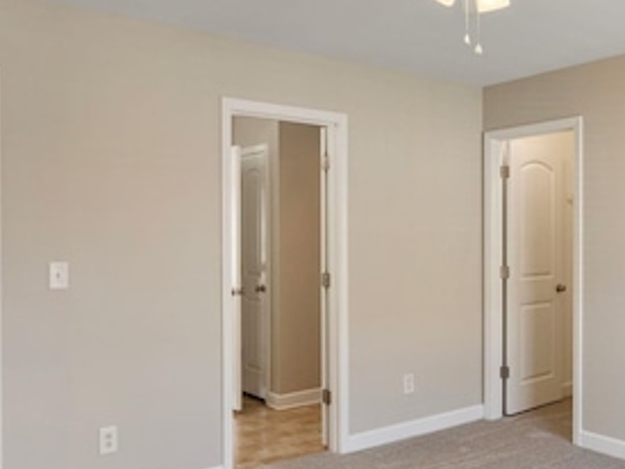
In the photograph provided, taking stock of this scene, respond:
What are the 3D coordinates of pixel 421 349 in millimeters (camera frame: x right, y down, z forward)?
(749, 780, 4511)

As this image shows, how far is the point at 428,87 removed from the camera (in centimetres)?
457

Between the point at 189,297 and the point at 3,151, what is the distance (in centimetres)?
109

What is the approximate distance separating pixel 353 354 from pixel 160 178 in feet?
5.20

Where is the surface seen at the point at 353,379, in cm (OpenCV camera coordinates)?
(27, 90, 420)

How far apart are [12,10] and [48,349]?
1508mm

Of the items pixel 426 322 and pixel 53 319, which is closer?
pixel 53 319

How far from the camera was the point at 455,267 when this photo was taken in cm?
469

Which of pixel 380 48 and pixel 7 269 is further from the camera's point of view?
pixel 380 48

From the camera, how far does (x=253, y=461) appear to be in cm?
407

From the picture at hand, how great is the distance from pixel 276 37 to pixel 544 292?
110 inches

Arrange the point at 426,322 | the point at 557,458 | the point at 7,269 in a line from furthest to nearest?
1. the point at 426,322
2. the point at 557,458
3. the point at 7,269

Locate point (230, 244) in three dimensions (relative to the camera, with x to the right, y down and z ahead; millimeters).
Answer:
(-420, 61, 3713)

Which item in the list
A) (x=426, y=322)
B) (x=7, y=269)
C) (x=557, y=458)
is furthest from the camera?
(x=426, y=322)

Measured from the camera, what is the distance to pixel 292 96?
3.97 meters

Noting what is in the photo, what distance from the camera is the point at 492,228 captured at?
4.74 m

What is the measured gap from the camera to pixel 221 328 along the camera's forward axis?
146 inches

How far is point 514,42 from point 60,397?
2.91 metres

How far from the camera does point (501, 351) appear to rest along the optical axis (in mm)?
4803

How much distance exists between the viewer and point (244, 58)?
381cm

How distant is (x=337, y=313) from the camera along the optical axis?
164 inches

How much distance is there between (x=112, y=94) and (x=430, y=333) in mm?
2487

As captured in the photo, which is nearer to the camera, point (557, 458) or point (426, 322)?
point (557, 458)
